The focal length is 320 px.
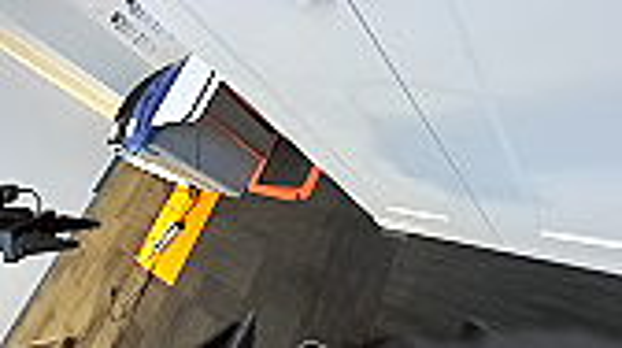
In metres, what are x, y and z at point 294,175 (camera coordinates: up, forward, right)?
(0.005, 1.646, -0.038)

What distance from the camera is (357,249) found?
3.993 feet

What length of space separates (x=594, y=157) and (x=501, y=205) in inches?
10.10

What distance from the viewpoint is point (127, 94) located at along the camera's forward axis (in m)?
1.743

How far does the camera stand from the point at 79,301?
7.554 feet

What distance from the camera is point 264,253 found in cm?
150.0

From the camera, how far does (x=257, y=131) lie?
1.807m

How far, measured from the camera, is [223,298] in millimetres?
1508

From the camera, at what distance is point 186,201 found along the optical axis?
208.3cm

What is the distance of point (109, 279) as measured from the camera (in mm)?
2183

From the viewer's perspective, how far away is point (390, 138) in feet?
2.124

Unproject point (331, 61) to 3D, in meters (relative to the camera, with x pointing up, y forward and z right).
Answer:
(0.184, 0.513, 0.047)

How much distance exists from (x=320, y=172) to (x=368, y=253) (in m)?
0.497

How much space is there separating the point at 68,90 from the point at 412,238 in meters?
2.162

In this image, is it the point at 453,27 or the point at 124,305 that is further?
the point at 124,305

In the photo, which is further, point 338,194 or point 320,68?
point 338,194

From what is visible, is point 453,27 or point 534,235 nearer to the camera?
point 453,27

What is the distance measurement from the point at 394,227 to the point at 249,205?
849 millimetres

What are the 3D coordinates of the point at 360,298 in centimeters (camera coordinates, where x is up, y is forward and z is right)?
(-41.8, 111.2, 20.4)

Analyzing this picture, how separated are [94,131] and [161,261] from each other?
972 mm

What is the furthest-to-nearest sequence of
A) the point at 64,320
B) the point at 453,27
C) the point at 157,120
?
1. the point at 64,320
2. the point at 157,120
3. the point at 453,27

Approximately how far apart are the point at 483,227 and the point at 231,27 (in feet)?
2.517

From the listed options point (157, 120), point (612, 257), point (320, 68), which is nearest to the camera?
point (320, 68)
